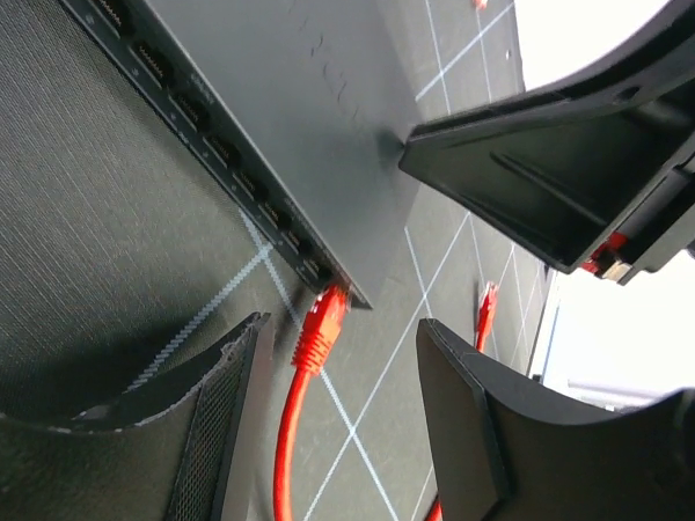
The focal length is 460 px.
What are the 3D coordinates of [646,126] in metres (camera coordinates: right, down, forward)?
(0.099, -0.044, 0.148)

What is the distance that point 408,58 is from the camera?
0.861 ft

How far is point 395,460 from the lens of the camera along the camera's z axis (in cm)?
26.2

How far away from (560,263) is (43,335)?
0.550 ft

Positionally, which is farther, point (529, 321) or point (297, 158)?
point (529, 321)

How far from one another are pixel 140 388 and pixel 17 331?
0.041m

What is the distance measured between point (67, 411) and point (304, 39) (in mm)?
126

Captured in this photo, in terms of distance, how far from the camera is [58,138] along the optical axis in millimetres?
109

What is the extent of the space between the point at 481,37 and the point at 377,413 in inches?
12.26

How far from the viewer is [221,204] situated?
15.2cm

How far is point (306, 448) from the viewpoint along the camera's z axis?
0.192 meters

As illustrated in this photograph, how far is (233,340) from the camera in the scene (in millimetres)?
113

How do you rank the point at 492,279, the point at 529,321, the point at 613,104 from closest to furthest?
the point at 613,104
the point at 492,279
the point at 529,321

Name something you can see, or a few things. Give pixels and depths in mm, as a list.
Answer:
- red plug [323,322]: 173 mm
- switch [272,102]: 134 mm

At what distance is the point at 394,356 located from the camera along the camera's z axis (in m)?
0.258

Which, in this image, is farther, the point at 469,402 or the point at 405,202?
the point at 405,202

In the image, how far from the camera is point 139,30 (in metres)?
0.109

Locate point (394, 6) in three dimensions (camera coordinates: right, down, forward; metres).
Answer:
(0.025, -0.138, 0.246)
